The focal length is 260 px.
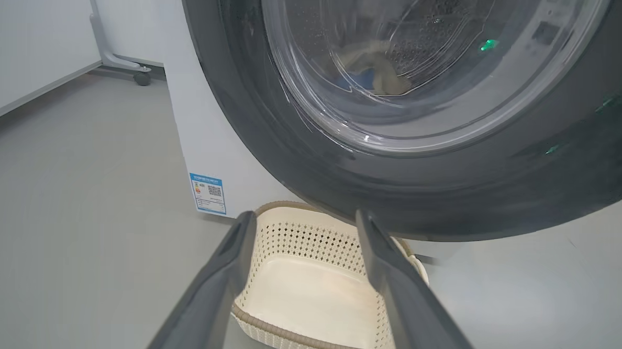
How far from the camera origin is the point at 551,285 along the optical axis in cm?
64.3

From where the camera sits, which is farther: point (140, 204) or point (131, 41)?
point (131, 41)

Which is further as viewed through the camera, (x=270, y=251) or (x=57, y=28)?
(x=57, y=28)

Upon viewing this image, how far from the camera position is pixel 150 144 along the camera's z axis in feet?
2.373

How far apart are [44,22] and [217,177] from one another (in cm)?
74.4

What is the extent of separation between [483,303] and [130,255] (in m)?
0.759

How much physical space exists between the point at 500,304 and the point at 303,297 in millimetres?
468

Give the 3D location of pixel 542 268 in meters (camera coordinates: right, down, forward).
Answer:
(0.643, 0.260, 0.686)

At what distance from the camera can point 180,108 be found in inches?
14.71

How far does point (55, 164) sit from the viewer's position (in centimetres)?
58.8

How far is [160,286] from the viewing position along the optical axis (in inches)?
17.09

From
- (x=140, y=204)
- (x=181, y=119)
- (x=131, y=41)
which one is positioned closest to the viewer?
(x=181, y=119)

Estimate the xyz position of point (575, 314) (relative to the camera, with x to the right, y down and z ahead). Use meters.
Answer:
(0.648, 0.342, 0.584)

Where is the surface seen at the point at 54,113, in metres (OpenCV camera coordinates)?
(-0.786, -0.189, 0.731)

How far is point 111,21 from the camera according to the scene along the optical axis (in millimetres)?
811

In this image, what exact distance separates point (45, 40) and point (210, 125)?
73.4 centimetres

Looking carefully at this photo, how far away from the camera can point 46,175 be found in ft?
1.831

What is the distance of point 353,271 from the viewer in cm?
49.0

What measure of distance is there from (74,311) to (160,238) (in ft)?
0.585

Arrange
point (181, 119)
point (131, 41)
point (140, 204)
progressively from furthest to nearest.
1. point (131, 41)
2. point (140, 204)
3. point (181, 119)

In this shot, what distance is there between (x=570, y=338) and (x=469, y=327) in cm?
26.1

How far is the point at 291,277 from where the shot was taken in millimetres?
492
